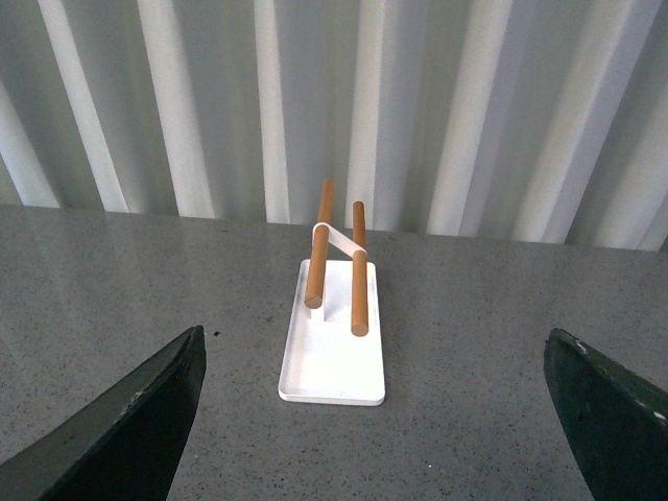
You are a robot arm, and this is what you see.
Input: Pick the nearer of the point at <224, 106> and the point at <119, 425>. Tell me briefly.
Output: It looks like the point at <119, 425> is nearer.
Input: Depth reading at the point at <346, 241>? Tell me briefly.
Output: About 43.7 centimetres.
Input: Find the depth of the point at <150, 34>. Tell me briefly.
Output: 56.4 centimetres, roughly.
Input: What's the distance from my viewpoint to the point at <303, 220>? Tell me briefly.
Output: The point at <303, 220> sits about 72.4 centimetres away.
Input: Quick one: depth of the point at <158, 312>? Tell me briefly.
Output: Close to 51.2 centimetres.
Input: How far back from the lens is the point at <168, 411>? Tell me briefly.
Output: It's 8.1 centimetres away.
